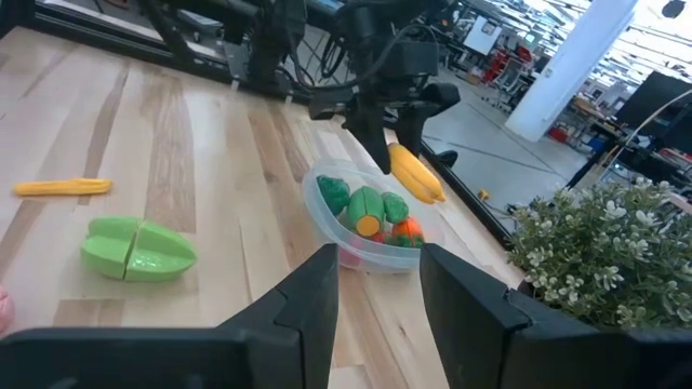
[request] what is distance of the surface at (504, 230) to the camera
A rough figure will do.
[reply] That's 61 cm.
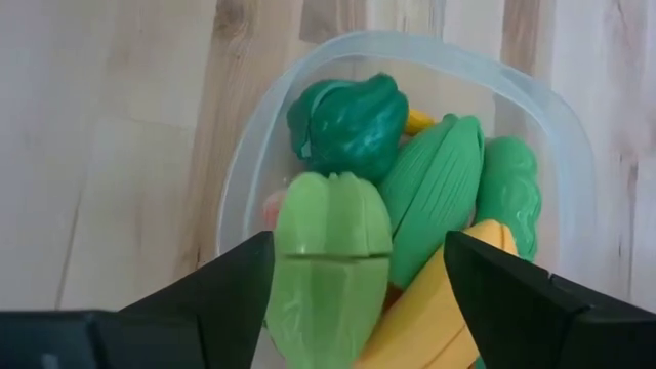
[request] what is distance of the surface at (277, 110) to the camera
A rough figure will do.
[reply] That's 13 cm.
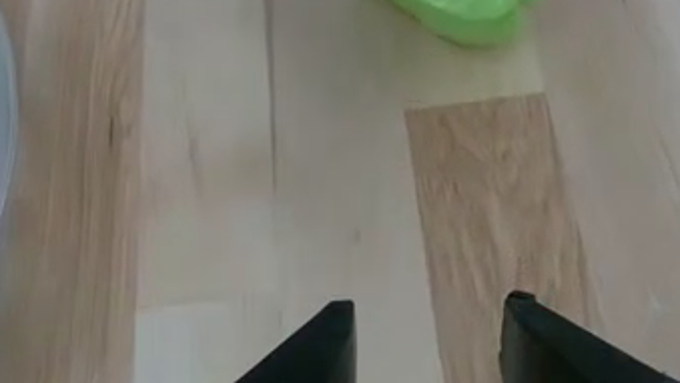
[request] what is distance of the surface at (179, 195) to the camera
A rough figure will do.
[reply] That's 21 cm.
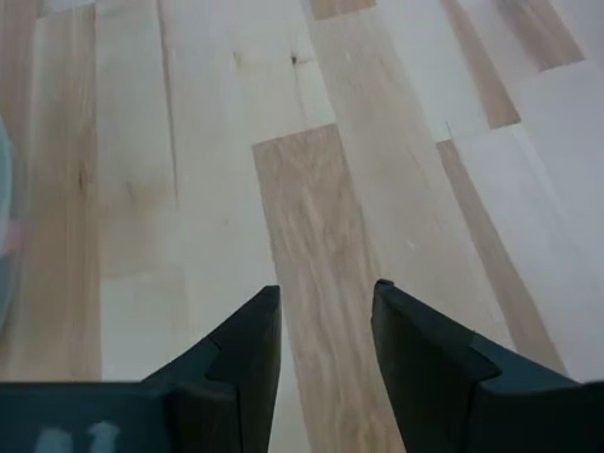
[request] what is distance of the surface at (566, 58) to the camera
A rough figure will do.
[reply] That's 21 cm.
